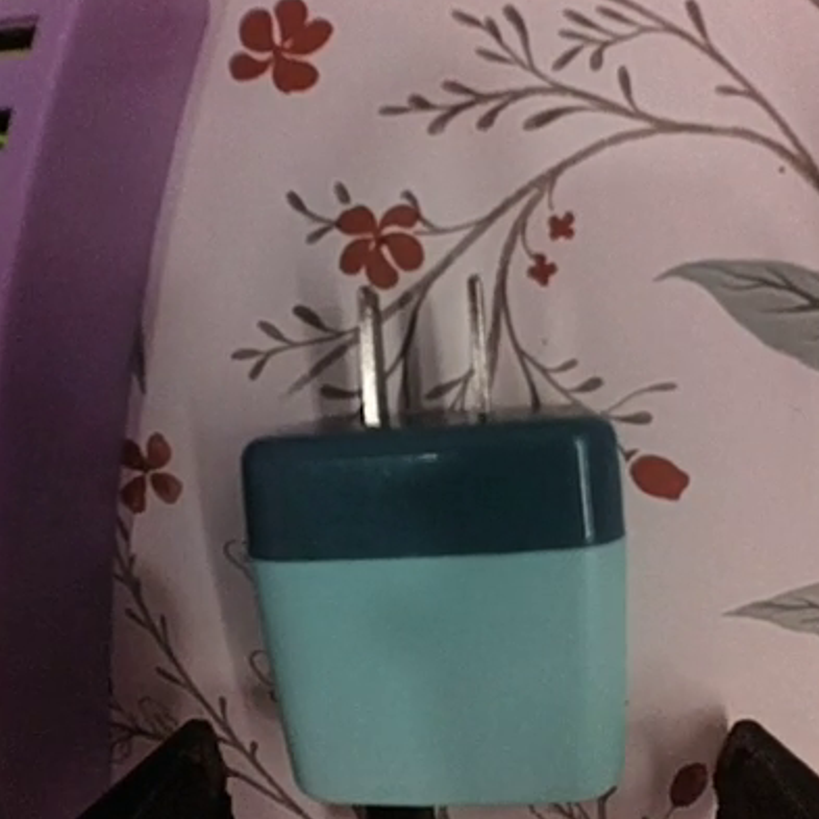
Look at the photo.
Sweeping your eyes across from the left edge, would the purple power strip be seen before or after the midpoint?
before
In pixel coordinates, is x of the purple power strip minus x of the teal two-prong plug negative or positive?
negative
